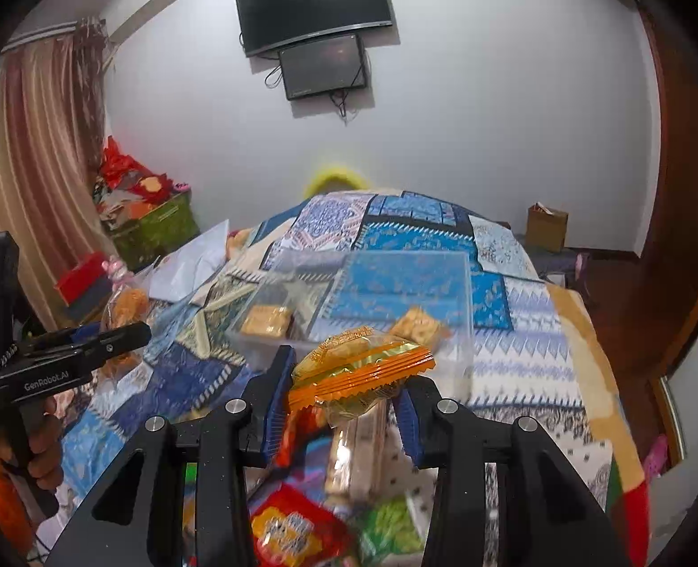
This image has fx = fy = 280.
Give a pixel on an orange-edged snack packet, and its distance along the optical axis in cm. Format: JSON
=> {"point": [359, 372], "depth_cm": 9}
distance from the spot at <460, 383> to the spot at <440, 421> (cm)? Round it. Format: JSON
=> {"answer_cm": 21}
how far the spot at <449, 126> from the green box at <155, 228>
(in cm) Round it. Format: JSON
=> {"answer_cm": 164}
